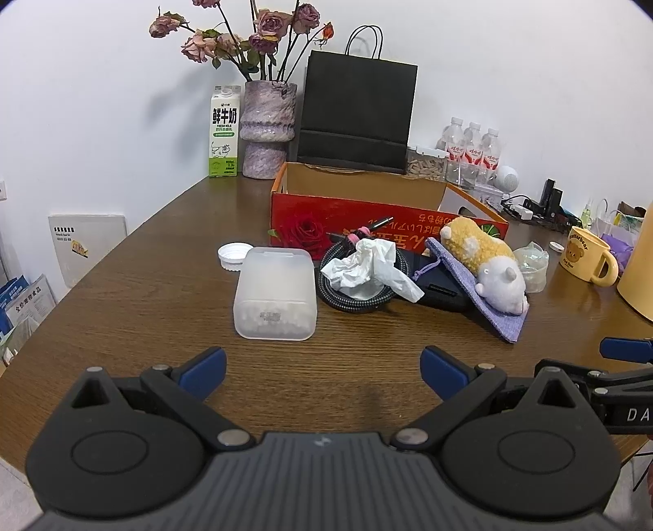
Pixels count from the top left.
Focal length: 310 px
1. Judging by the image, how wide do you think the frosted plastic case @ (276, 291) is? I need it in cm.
6.3 cm
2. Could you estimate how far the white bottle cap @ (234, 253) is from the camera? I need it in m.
0.331 m
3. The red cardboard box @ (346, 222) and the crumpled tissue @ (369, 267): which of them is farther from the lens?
the red cardboard box
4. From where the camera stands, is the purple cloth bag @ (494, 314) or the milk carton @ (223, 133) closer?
the purple cloth bag
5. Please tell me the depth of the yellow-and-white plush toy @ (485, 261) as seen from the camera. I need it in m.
0.316 m
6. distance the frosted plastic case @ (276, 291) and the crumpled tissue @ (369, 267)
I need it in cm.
9.4 cm
